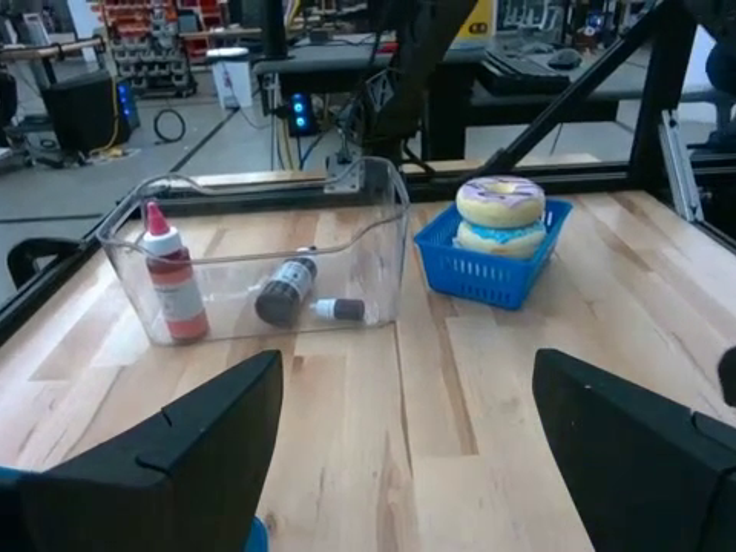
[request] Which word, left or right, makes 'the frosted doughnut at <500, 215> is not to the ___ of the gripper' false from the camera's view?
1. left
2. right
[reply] 2.
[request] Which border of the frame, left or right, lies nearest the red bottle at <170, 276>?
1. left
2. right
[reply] 1.
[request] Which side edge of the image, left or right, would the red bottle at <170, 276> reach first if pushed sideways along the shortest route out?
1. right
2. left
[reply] 2.
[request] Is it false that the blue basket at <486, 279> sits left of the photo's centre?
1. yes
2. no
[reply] 1.
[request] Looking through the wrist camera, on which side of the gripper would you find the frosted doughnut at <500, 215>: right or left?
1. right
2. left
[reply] 1.
